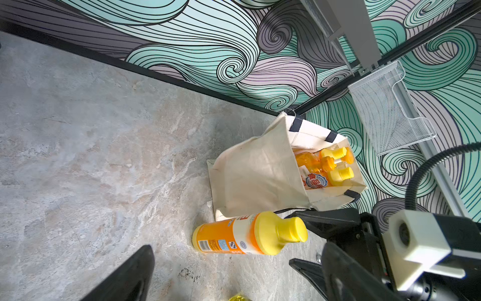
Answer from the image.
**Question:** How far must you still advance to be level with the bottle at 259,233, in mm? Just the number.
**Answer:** 96

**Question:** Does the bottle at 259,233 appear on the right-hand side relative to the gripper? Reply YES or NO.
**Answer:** YES

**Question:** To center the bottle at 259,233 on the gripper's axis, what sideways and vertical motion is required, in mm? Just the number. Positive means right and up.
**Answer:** 30, -106

